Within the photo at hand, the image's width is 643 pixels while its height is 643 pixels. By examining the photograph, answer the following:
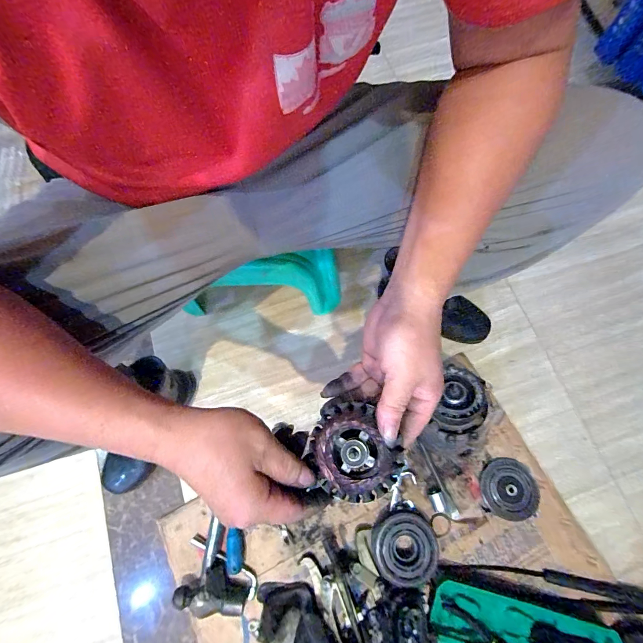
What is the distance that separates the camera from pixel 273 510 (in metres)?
0.239

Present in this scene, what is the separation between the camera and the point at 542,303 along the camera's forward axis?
0.764 metres

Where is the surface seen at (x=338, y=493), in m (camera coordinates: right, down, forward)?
(0.014, 0.142, 0.281)

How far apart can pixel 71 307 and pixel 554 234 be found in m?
0.497

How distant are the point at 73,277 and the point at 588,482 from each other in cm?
90.1

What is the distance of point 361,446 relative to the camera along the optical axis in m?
0.274

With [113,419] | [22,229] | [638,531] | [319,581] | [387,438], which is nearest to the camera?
[113,419]

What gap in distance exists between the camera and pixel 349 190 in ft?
1.201

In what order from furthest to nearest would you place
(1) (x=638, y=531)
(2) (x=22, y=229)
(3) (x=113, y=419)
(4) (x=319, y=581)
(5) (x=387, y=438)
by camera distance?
(1) (x=638, y=531) → (4) (x=319, y=581) → (2) (x=22, y=229) → (5) (x=387, y=438) → (3) (x=113, y=419)

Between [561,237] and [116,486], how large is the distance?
81.3 cm

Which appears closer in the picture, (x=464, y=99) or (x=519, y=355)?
(x=464, y=99)

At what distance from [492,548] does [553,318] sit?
493mm

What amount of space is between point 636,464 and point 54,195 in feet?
3.571

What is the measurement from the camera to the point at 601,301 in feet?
2.617

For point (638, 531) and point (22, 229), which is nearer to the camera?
point (22, 229)

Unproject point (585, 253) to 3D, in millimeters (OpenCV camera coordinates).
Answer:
(628, -162, 804)

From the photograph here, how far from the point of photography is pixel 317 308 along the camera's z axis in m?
0.721

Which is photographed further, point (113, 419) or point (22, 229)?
point (22, 229)

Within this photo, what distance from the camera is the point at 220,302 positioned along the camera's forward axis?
77.7 cm

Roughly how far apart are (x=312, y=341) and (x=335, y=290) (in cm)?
12.4

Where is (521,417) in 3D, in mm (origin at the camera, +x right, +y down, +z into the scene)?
(417, 200, 707)

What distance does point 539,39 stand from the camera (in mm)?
246

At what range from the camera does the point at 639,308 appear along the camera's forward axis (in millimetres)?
806
